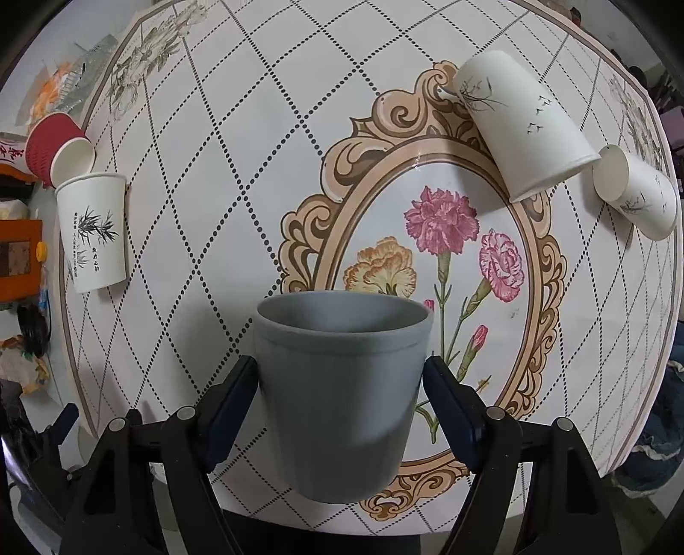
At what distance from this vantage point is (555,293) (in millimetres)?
153

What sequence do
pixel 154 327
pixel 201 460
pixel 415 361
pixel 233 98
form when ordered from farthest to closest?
pixel 154 327 → pixel 233 98 → pixel 415 361 → pixel 201 460

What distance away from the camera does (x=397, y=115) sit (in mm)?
147

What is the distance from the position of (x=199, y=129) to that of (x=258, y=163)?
68 mm

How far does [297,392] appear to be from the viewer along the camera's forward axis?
8.9 cm

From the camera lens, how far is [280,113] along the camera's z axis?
152mm

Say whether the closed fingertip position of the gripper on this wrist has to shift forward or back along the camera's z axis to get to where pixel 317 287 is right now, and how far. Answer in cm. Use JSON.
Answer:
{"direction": "forward", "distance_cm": 3.7}

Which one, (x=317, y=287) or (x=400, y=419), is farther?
(x=317, y=287)

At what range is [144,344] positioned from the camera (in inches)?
7.30

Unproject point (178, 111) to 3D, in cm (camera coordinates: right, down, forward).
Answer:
(-14.0, -15.5, 15.6)

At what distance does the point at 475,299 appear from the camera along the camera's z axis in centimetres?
15.9

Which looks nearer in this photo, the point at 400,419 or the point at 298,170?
the point at 400,419

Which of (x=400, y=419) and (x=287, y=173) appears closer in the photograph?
(x=400, y=419)

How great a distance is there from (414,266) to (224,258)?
4.98 inches

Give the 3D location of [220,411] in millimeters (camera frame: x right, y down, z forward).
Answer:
(-37, 38, 70)

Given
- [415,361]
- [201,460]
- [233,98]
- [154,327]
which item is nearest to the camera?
[201,460]

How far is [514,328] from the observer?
16.0 centimetres

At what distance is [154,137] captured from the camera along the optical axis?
16.0cm

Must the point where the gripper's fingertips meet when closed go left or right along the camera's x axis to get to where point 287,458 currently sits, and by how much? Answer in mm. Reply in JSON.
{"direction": "left", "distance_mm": 24}

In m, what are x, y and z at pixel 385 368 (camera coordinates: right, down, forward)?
(0.016, 0.027, 0.087)

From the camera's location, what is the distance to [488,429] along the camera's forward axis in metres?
0.062

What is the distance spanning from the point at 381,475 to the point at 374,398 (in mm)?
49

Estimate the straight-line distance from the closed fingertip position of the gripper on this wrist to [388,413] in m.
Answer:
0.043

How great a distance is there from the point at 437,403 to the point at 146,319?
0.224 metres

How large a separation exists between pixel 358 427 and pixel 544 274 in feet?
0.557

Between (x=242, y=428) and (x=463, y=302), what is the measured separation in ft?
0.642

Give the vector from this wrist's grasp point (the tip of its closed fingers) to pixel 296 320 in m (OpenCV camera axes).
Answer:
(-0.025, -0.020, 0.012)
